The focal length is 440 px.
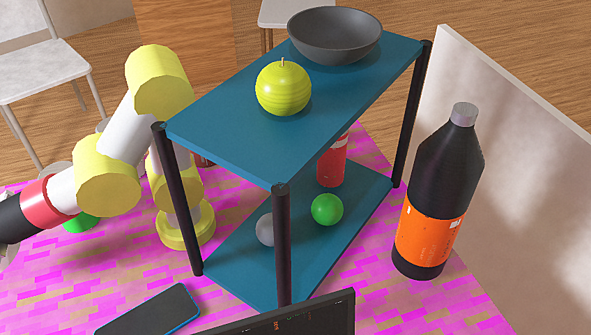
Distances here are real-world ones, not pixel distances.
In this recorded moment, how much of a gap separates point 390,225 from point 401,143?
0.150 metres

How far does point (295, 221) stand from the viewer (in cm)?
79.1

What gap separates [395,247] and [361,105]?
0.925 ft

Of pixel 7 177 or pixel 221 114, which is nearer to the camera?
pixel 221 114

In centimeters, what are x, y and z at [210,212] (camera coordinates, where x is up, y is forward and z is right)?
(-7.9, 77.8, -14.9)

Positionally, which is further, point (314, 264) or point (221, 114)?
point (314, 264)

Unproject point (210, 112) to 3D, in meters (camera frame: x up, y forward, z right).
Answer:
(0.068, 0.539, -0.103)

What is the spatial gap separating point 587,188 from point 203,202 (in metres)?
0.646

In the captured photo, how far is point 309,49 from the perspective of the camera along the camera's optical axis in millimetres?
572

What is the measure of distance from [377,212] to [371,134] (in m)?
1.689

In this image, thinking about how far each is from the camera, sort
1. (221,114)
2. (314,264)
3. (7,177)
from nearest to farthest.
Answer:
(221,114) → (314,264) → (7,177)

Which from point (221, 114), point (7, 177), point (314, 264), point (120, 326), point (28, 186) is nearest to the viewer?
point (221, 114)

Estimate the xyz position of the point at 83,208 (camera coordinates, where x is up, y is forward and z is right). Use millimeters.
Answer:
(-51, 555, -266)

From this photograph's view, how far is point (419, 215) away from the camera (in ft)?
2.046

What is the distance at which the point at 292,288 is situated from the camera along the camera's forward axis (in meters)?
0.694

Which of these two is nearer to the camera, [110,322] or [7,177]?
[110,322]

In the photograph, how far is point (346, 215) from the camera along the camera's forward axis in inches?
31.53

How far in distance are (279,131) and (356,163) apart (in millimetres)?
414

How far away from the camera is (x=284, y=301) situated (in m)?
0.580

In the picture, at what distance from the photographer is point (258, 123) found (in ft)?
1.713

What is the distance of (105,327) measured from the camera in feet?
2.145

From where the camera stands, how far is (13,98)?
1.948m

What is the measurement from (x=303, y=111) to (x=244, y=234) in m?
0.311
